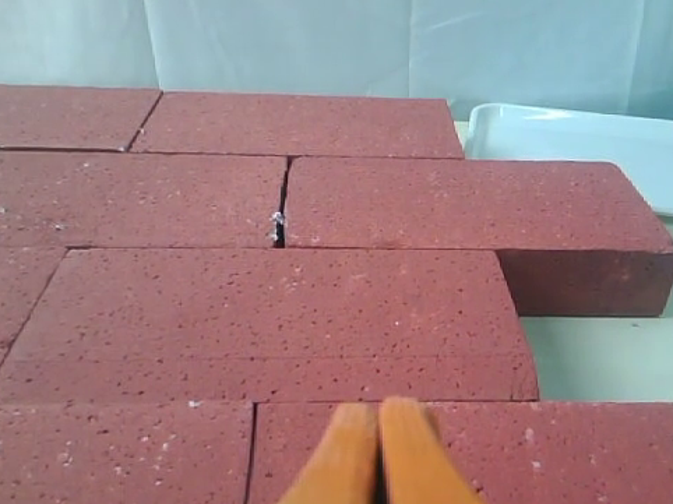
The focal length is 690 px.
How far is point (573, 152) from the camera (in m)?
0.624
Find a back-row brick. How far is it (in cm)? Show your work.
Position in the image: (584, 249)
Endpoints: (287, 233), (671, 240)
Size in pixels = √((671 - 287)² + (240 - 233)²) = 384 px
Actual size ≈ 22.7 cm
Distance from the camera = focal length · actual size / size in pixels = 690 · 22.7 / 384 = 40.8 cm
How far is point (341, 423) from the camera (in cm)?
10.5
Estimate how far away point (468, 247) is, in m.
0.396
